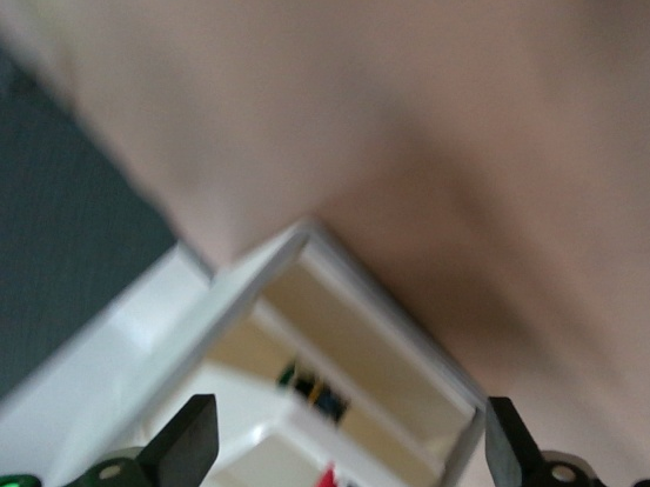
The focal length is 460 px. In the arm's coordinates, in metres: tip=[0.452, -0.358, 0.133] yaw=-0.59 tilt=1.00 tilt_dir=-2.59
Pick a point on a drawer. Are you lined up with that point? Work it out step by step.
Drawer: at (353, 279)
Spot straight below the gripper: (507, 175)
Error right in the picture ≈ -0.108 m
Error up in the picture ≈ -0.191 m
Picture right, in the arm's axes = (cos(yaw), sin(yaw)) = (cos(-0.59), sin(-0.59)) = (0.831, -0.556)
Picture up, in the arm's axes = (-sin(yaw), cos(yaw)) = (0.556, 0.831)
Move = error right × picture right + error up × picture up = -0.108 × (0.831, -0.556) + (-0.191) × (0.556, 0.831) = (-0.196, -0.099) m
Goal = tip + move = (0.452, -0.358) + (-0.196, -0.099) = (0.256, -0.457) m
Length of the move = √((-0.196)² + (-0.099)²) = 0.220 m
Lined up (within 0.02 m)? 0.220 ≥ 0.02, so no
